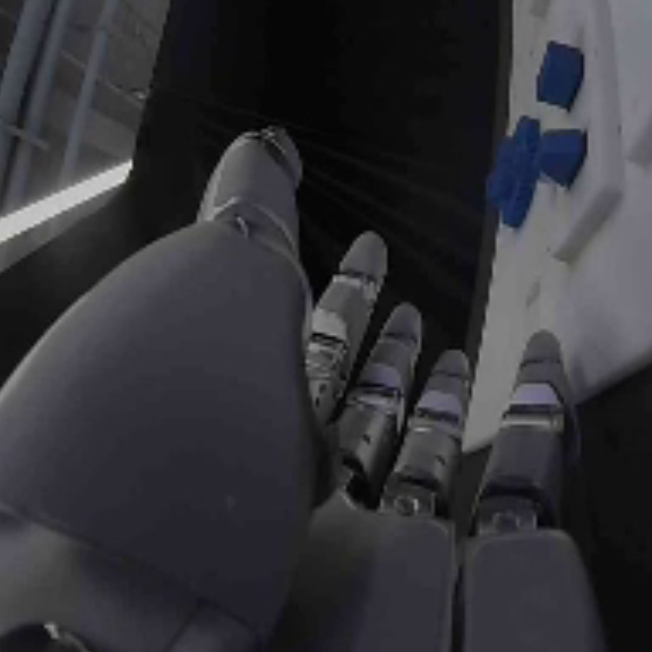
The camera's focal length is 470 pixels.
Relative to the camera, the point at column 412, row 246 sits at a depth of 1111 mm.
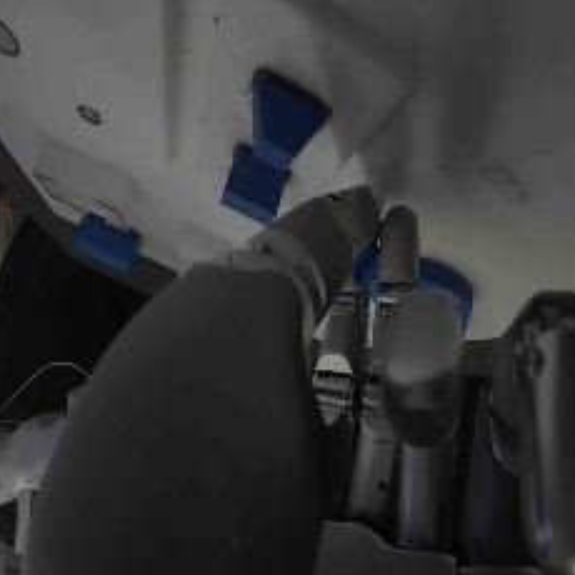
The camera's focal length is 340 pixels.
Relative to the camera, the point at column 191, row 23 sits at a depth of 87 mm.
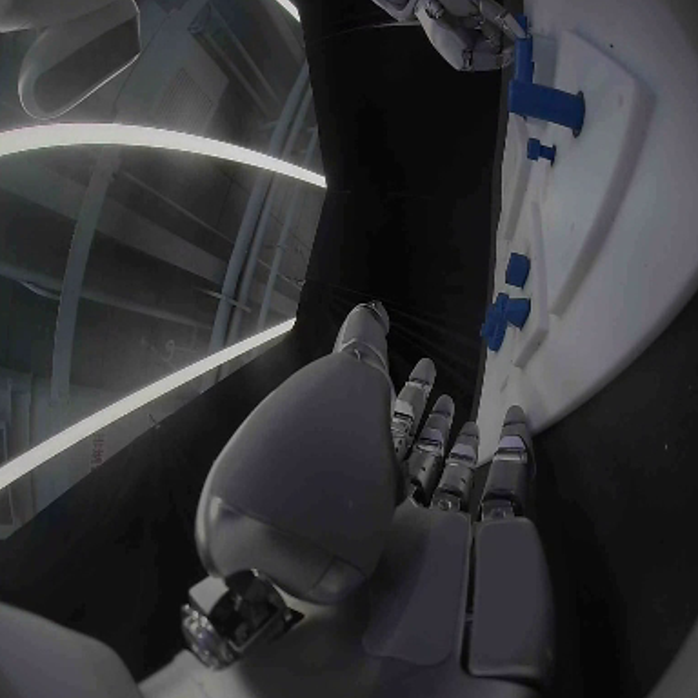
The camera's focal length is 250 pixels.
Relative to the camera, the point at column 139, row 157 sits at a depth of 1331 mm.
